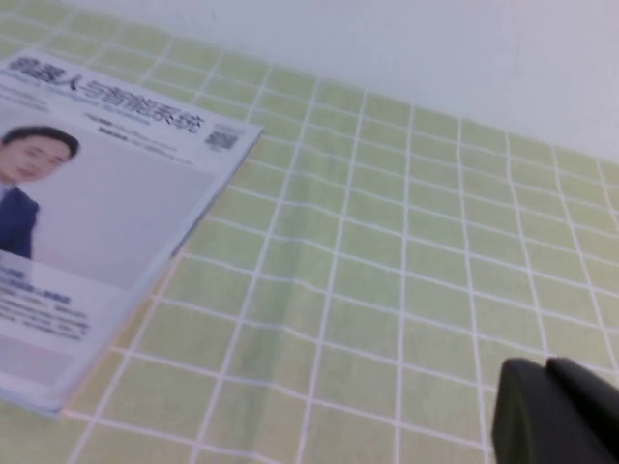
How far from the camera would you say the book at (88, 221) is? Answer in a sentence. The z-distance from the camera to the book at (88, 221) is 36.8cm.
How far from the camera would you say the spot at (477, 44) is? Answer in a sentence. The z-distance from the camera to the spot at (477, 44) is 55.4cm.
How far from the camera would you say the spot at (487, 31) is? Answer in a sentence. The z-distance from the camera to the spot at (487, 31) is 54.4cm.
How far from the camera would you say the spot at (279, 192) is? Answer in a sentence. The z-distance from the camera to the spot at (279, 192) is 44.2cm.
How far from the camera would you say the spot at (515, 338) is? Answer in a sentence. The z-distance from the camera to the spot at (515, 338) is 38.9cm.
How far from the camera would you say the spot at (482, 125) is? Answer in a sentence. The z-distance from the camera to the spot at (482, 125) is 60.6cm.
